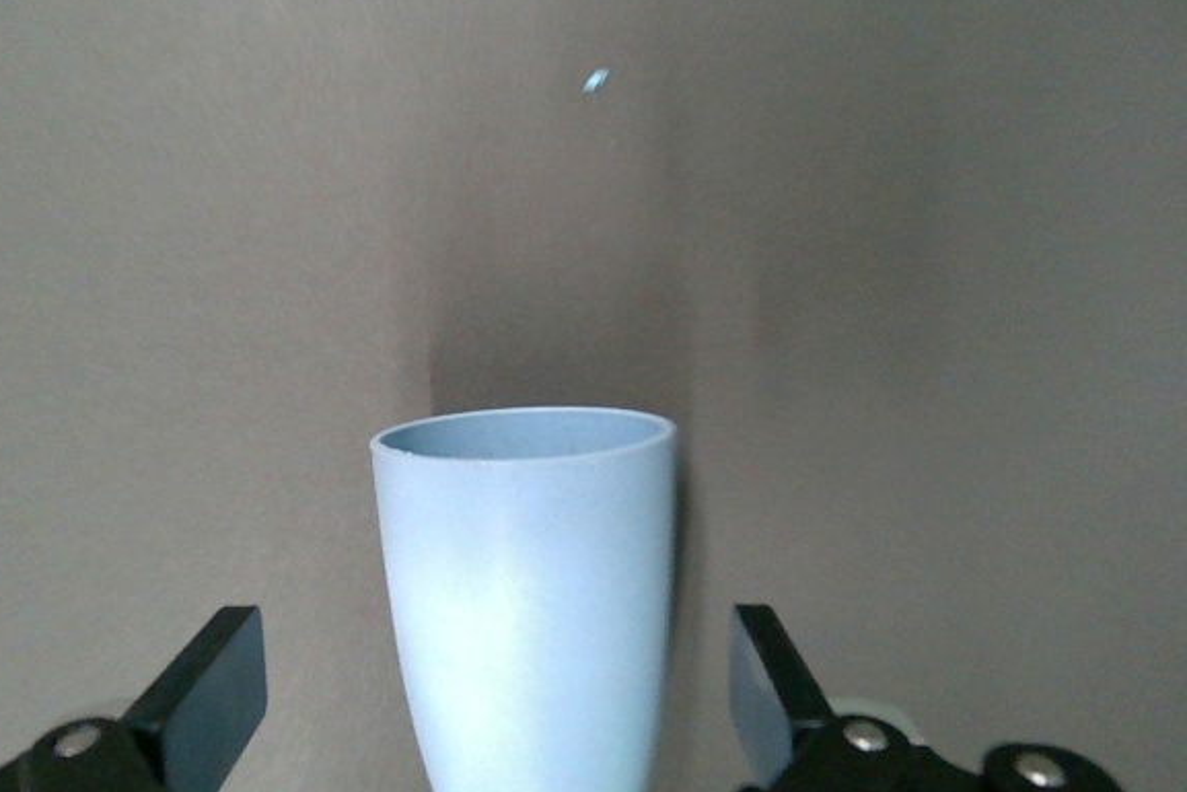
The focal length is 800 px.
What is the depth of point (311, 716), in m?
0.24
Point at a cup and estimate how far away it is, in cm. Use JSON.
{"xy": [525, 519], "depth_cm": 17.0}
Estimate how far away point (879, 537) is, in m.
0.25
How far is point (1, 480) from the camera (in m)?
0.24
